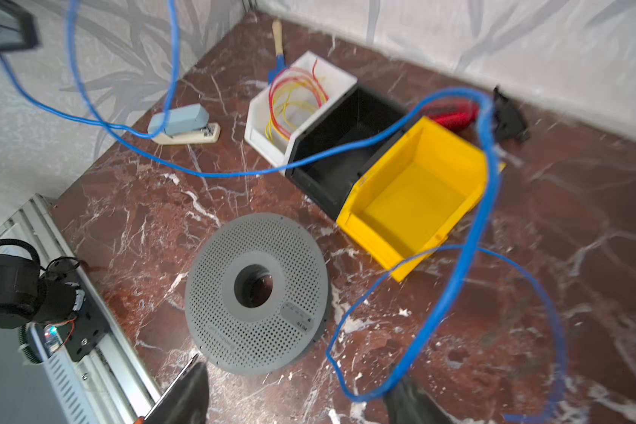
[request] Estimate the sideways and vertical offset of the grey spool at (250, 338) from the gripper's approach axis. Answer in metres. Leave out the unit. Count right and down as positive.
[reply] [-0.049, 0.168]
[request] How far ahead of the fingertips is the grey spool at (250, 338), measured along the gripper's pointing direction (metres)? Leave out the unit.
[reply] 0.163
